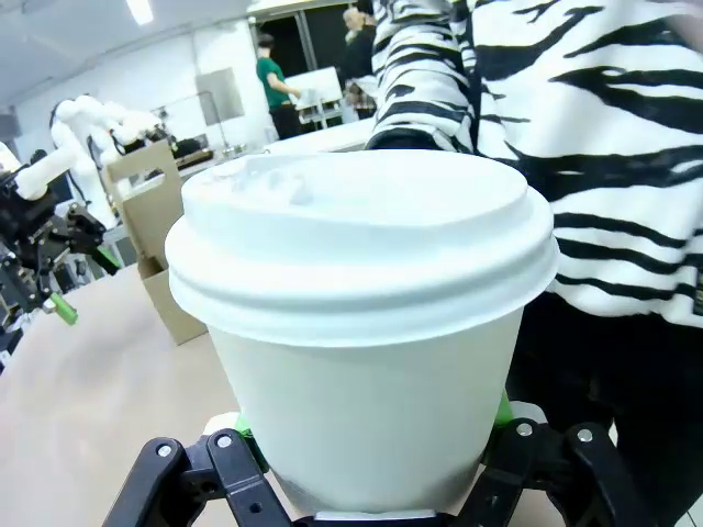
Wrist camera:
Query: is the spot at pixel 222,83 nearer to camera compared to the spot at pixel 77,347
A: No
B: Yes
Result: A: No
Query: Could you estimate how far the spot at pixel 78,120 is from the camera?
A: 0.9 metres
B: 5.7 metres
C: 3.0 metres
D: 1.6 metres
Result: D: 1.6 metres
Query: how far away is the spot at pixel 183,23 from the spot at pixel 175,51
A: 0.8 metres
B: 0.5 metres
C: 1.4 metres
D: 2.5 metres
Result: B: 0.5 metres
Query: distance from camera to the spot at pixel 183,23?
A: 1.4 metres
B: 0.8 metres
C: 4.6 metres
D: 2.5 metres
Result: C: 4.6 metres
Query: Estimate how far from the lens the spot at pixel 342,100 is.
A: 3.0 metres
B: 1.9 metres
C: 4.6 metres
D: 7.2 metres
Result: C: 4.6 metres
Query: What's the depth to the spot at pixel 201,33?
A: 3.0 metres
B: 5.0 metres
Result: B: 5.0 metres
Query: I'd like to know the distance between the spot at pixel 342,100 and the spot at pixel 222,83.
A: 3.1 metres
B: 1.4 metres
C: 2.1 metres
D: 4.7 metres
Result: C: 2.1 metres
